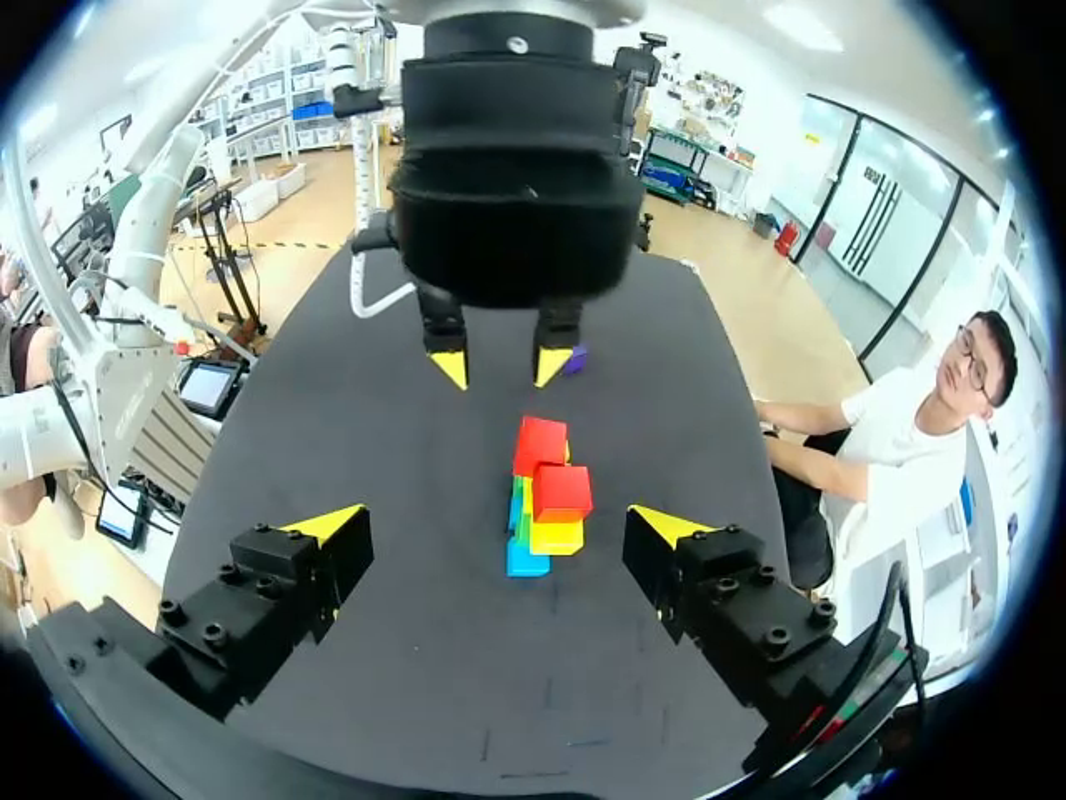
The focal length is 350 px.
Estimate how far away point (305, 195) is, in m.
2.252
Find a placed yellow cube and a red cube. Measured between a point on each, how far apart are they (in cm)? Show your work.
Placed yellow cube: at (550, 537), depth ≈ 21.5 cm
Red cube: at (560, 487), depth ≈ 20.3 cm
Difference across the image ≈ 3.8 cm
Depth difference = 21.5 − 20.3 = 1.2 cm
Distance = √(difference across the image² + depth difference²) = √(3.8² + 1.2²) = 4.0 cm
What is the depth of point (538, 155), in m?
0.083
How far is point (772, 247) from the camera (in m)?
2.901
